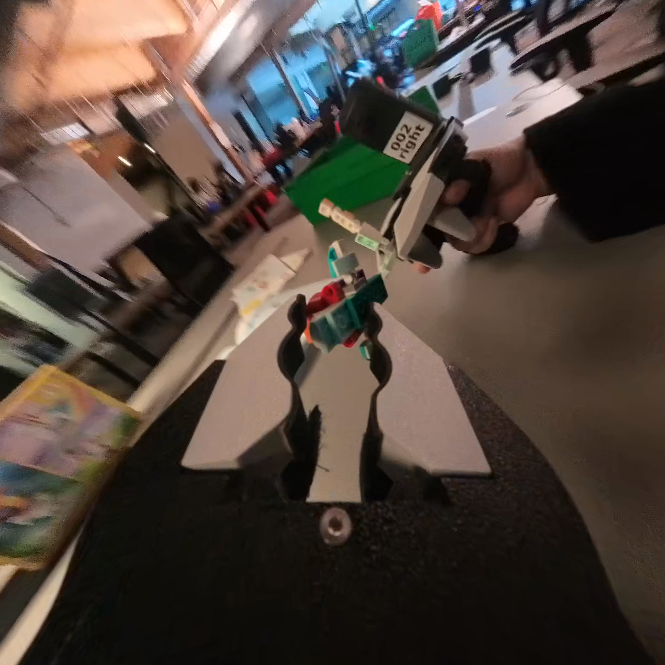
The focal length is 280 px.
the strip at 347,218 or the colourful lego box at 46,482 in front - the strip
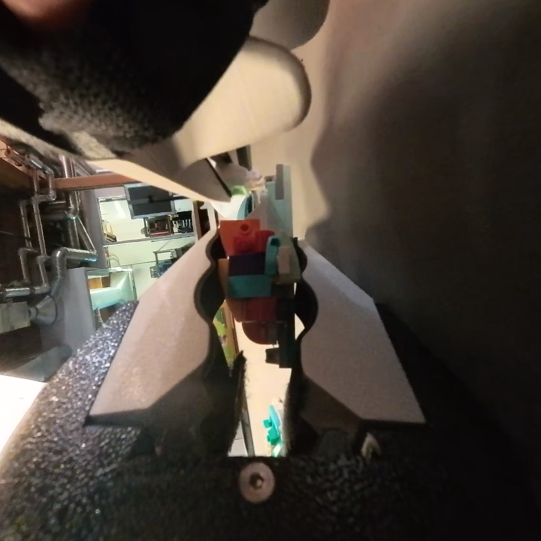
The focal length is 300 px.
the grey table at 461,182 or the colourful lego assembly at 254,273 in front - the grey table
